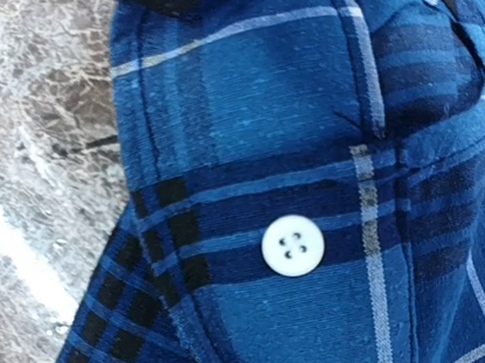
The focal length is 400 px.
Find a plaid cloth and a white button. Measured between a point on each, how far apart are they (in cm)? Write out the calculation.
Plaid cloth: at (432, 103), depth ≈ 8.6 cm
White button: at (292, 241), depth ≈ 8.3 cm
Gap in the image plane ≈ 4.7 cm
Depth gap = 8.6 - 8.3 = 0.3 cm
Distance = sqrt(gap in the image plane^2 + depth gap^2) = sqrt(4.7^2 + 0.3^2) = 4.7 cm
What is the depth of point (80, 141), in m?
0.097
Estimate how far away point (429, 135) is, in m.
0.085
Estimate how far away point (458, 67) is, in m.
0.089
